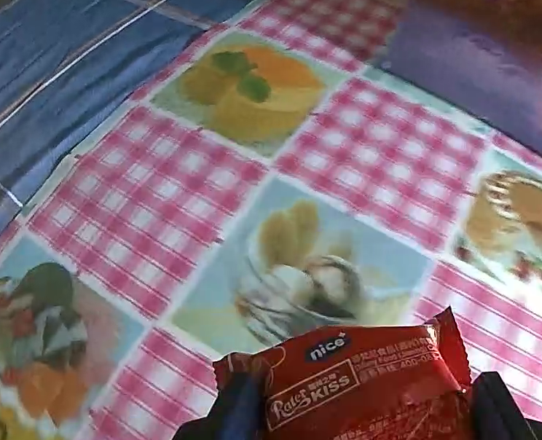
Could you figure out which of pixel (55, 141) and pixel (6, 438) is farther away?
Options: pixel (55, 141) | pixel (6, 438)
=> pixel (55, 141)
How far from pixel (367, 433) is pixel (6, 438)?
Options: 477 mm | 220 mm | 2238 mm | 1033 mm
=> 220 mm
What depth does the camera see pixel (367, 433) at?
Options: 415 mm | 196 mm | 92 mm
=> 92 mm
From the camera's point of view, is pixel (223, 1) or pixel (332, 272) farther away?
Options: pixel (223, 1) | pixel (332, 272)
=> pixel (223, 1)
